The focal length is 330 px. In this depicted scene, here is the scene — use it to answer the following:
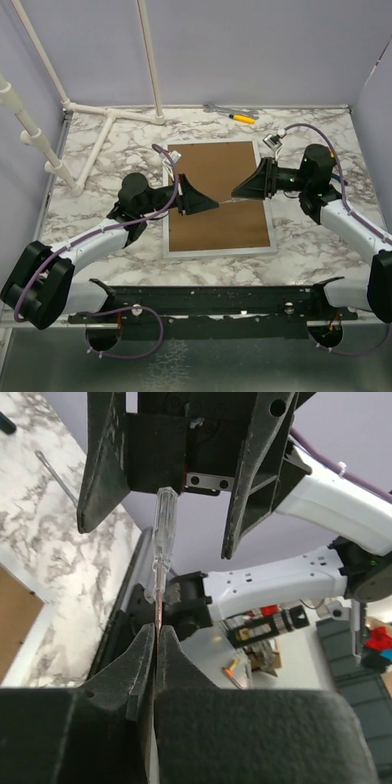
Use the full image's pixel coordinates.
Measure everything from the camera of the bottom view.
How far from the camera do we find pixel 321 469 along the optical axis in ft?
1.107

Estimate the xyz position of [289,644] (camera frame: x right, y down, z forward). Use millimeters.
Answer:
(845, 517, 3029)

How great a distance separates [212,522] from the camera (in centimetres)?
76.6

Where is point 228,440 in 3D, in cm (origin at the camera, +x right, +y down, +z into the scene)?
(2.1, -9.6, 21.6)

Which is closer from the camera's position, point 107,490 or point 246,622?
point 107,490

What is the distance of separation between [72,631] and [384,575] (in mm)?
411

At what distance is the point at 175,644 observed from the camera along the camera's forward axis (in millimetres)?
116

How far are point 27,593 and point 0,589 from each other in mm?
33

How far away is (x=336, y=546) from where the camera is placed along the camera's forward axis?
1.555 ft

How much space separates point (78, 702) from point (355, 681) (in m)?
3.005

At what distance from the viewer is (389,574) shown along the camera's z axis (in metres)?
0.428

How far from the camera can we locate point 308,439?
24.97 inches

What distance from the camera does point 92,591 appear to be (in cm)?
49.8

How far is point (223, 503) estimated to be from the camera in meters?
0.734

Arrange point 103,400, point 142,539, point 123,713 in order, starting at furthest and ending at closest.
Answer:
point 142,539 > point 103,400 > point 123,713

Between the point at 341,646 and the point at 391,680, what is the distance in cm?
42.3

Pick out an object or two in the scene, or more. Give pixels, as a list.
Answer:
- clear screwdriver (162, 537)

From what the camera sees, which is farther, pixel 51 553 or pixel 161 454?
pixel 51 553
